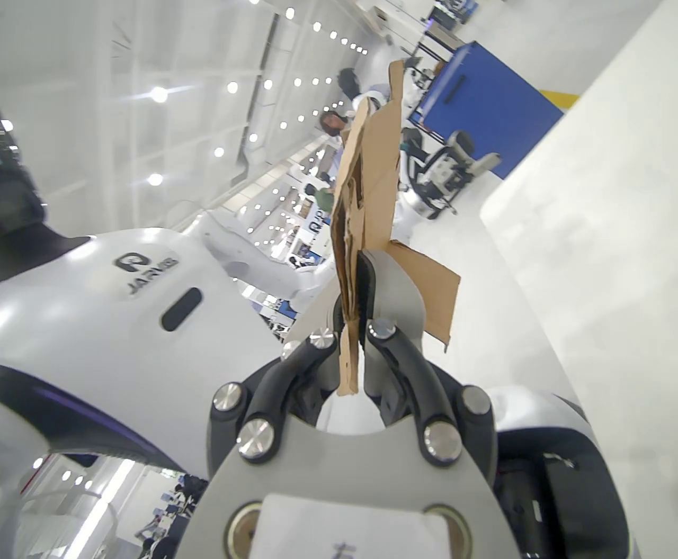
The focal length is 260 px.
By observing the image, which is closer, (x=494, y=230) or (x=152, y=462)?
(x=152, y=462)

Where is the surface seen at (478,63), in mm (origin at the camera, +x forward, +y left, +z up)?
(1179, -615, 976)

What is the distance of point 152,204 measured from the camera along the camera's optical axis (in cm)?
451.2

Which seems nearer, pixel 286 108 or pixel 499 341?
pixel 499 341

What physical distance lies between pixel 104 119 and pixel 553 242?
5166 mm

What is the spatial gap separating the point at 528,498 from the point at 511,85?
5.293 feet

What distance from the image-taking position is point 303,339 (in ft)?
0.30

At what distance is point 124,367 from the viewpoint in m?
0.24

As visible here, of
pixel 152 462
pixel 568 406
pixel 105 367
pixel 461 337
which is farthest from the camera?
pixel 461 337

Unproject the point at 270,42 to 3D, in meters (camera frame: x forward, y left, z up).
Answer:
(4.814, 1.575, 4.495)

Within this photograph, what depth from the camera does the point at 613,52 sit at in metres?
1.50

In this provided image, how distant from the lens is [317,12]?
4.96m

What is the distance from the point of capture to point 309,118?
6.80 m

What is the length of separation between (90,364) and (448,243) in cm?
244.7

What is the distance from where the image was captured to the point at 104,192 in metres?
3.70

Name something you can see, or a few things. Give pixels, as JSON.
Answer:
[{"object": "carton", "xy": [371, 154]}]

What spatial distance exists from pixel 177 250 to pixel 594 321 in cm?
55.3

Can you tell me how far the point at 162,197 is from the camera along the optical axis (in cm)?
460.3
